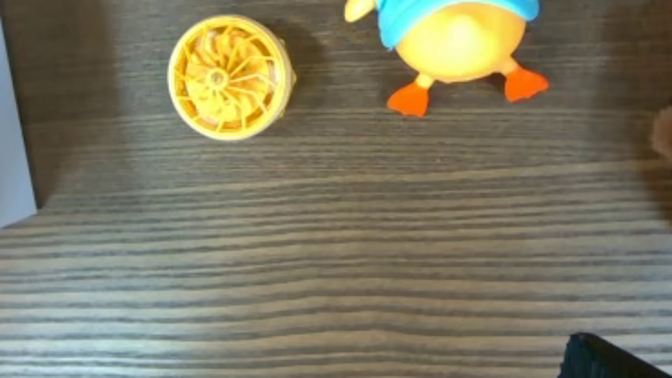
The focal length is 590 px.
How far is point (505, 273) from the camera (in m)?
0.253
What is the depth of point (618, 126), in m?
0.238
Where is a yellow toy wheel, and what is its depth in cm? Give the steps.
Location: (233, 75)
Opposite edges: (186, 33), (273, 121)
Span in the image = sqrt((273 - 186)^2 + (121 - 33)^2) = 124 px
Actual span ≈ 5.1 cm
Distance = focal length * actual span / span in the image = 590 * 5.1 / 124 = 24.3 cm
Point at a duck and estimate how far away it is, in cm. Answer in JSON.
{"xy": [454, 2], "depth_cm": 19.7}
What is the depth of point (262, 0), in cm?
25.9
